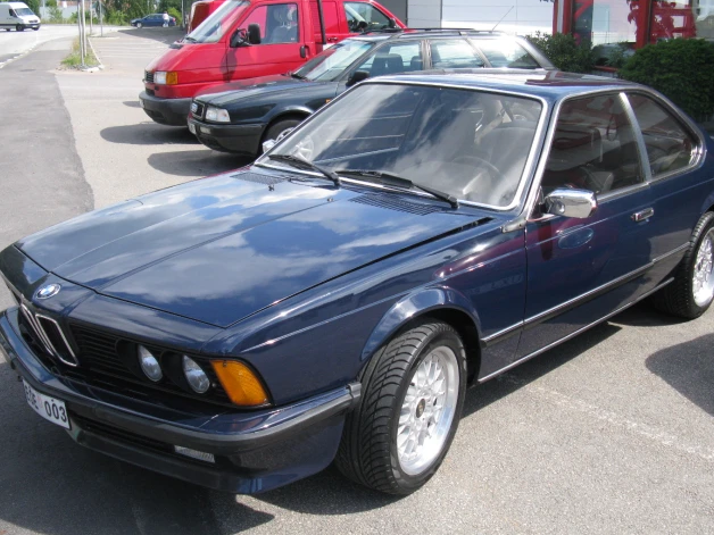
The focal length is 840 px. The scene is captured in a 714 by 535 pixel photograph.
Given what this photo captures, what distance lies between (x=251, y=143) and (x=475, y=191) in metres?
5.99

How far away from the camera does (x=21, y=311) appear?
357 centimetres

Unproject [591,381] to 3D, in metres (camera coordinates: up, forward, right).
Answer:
(-0.61, 4.49, 1.26)

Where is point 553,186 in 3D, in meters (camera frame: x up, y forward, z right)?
(0.39, 4.05, 0.95)

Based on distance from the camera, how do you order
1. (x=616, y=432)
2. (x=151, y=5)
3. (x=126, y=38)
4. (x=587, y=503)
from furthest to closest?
(x=151, y=5)
(x=126, y=38)
(x=616, y=432)
(x=587, y=503)

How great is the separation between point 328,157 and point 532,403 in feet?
5.43

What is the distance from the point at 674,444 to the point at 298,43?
32.3 ft

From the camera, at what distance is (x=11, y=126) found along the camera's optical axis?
13.4 m

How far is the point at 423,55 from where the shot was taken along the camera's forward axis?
9738 mm

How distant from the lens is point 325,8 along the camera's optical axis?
12875mm

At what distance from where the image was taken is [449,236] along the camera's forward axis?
11.6 feet

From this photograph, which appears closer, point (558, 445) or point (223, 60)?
point (558, 445)

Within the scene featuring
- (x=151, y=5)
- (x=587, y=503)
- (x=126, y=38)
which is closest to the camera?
(x=587, y=503)

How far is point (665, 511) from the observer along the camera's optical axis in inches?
130

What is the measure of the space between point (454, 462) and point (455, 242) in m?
0.98

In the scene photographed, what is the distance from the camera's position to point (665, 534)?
317cm

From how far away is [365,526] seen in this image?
3193 mm

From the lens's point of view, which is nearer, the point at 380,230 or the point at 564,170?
the point at 380,230

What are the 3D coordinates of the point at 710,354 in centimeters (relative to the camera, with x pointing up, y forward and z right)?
(-51, 486, 206)

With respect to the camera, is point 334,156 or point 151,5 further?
point 151,5

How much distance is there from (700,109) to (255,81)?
6334 millimetres

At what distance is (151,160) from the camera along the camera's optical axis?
10628mm

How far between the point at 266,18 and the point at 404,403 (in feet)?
33.2
